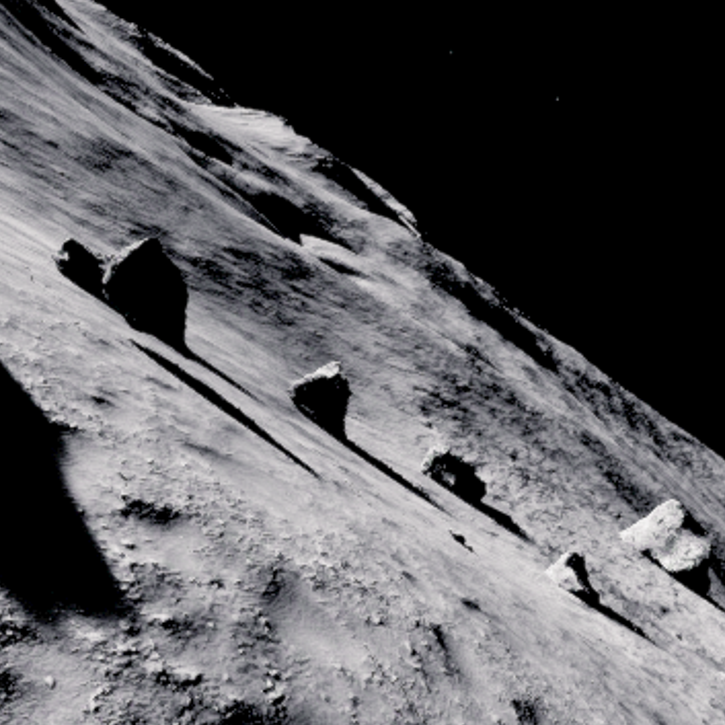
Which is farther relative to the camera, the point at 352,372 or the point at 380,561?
the point at 352,372

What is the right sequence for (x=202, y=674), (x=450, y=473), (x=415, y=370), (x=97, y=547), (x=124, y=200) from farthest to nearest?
(x=415, y=370), (x=124, y=200), (x=450, y=473), (x=97, y=547), (x=202, y=674)

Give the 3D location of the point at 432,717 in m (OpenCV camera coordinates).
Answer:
(0.52, 2.70, 4.91)

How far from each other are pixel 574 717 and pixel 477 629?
132 centimetres

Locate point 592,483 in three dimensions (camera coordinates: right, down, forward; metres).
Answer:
(22.80, 12.27, 66.95)

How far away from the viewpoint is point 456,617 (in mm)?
7641

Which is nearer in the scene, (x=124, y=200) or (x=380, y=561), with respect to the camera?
(x=380, y=561)

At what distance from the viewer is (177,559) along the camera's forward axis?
4496 mm

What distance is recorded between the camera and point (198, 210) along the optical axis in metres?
55.6

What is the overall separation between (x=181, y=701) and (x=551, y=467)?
6053 cm

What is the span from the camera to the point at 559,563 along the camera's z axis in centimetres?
2198

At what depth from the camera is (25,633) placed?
2.99 m

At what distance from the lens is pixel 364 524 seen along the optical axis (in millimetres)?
8893

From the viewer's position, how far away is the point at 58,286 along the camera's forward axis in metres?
13.2

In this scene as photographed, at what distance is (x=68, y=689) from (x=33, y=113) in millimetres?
52438

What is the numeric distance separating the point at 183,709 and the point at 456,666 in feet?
11.7

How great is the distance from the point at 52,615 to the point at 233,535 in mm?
2285

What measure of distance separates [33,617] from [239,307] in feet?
124

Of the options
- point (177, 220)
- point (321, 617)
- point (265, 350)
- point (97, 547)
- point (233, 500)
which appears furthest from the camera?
point (177, 220)

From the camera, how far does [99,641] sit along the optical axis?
3262mm

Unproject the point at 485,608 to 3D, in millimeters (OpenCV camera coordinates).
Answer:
(1687, 3434, 9106)

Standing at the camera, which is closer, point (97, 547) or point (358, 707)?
point (97, 547)

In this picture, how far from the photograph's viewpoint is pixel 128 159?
54502 millimetres
